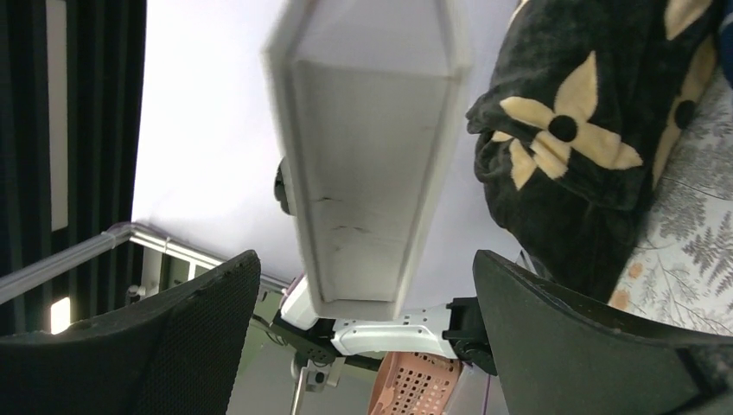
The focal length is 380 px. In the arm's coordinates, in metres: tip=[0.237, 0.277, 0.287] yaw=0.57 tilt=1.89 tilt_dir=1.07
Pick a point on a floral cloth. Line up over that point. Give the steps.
Floral cloth: at (581, 116)
Where the gripper would land: (368, 257)
Gap right in the picture ≈ 0.247 m
Gap up in the picture ≈ 0.226 m
Picture right, in the arm's axes = (cos(yaw), sin(yaw)) = (cos(0.57), sin(0.57)) = (0.842, 0.540)
Picture up, in the arm's axes = (-sin(yaw), cos(yaw)) = (-0.540, 0.842)
Move = gap right × picture right + gap up × picture up = 0.247 × (0.842, 0.540) + 0.226 × (-0.540, 0.842) = (0.086, 0.324) m
New position = tip + move = (0.237, 0.277) + (0.086, 0.324) = (0.323, 0.601) m
Length of the move = √(0.086² + 0.324²) = 0.335 m
Lined up before moving (within 0.02 m)? 0.335 ≥ 0.02, so no
